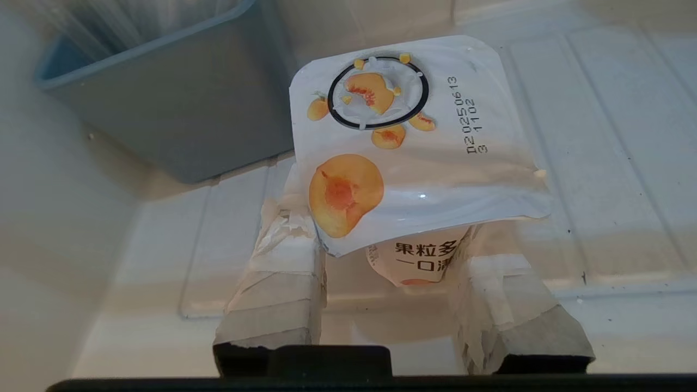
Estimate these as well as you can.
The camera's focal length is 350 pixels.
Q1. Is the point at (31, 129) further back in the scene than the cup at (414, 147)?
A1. yes

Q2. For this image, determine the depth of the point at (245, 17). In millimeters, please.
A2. 164

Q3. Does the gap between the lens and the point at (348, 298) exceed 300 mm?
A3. no

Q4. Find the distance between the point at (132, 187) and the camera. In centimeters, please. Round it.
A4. 25

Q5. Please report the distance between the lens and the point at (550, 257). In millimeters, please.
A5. 174

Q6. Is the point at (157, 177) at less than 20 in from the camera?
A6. yes

